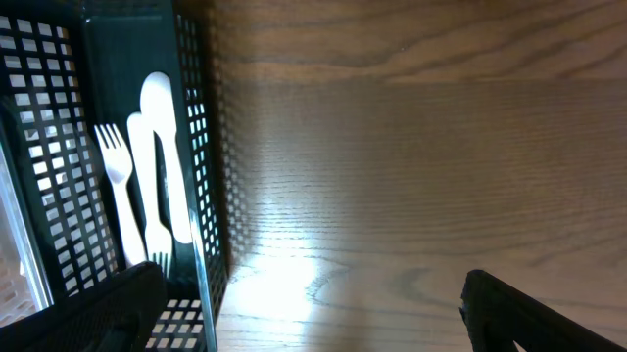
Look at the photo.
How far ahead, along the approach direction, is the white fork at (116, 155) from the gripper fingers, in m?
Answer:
0.194 meters forward.
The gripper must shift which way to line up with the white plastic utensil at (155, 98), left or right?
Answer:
Going by the photo, left.
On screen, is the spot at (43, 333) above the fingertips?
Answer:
No.
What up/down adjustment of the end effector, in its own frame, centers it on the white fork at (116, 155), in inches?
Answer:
You'd move 1.3 inches down.
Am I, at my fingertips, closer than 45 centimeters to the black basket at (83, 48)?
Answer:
yes
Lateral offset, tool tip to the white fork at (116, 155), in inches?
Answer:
I'd say 7.0 inches left.
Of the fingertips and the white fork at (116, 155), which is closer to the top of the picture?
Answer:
The white fork at (116, 155) is closer to the top edge than the fingertips.
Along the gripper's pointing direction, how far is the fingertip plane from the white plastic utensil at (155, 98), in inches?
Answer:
Approx. 7.9 inches.
